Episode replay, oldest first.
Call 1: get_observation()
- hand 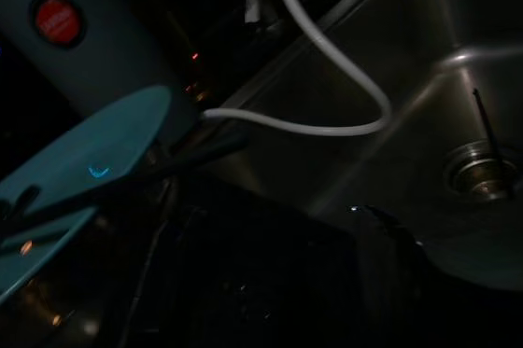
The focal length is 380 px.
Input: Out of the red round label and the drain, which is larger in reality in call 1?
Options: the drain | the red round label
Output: the drain
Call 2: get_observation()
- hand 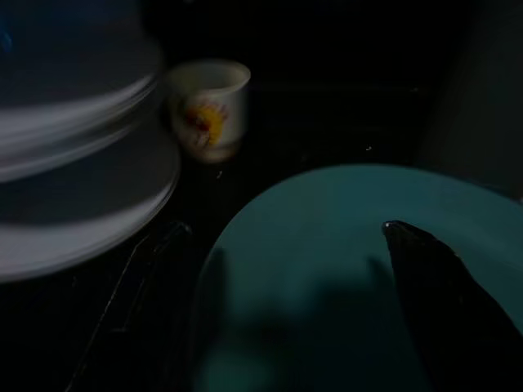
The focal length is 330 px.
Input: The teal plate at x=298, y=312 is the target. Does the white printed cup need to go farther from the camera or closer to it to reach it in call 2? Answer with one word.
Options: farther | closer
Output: closer
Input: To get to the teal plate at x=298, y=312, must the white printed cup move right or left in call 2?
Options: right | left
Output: right
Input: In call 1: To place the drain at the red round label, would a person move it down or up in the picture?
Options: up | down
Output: up
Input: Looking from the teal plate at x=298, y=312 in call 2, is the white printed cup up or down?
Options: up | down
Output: up
